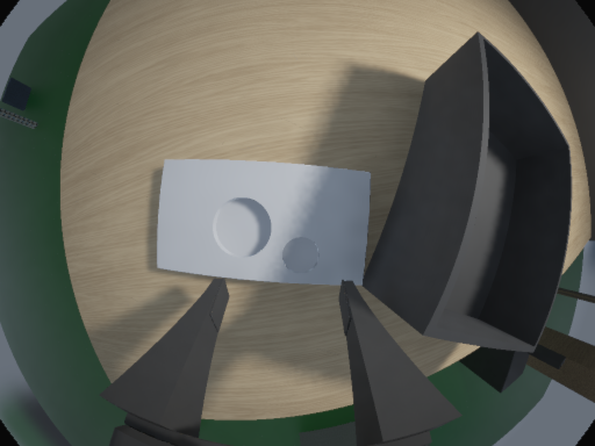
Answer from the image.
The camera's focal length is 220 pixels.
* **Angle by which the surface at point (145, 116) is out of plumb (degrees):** 90°
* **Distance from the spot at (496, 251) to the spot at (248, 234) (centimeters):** 26.4 cm
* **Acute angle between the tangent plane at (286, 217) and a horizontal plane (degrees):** 0°
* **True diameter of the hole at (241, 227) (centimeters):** 4.3 cm
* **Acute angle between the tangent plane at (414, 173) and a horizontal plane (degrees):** 90°
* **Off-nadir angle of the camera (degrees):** 4°
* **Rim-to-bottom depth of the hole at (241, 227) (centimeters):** 0.8 cm
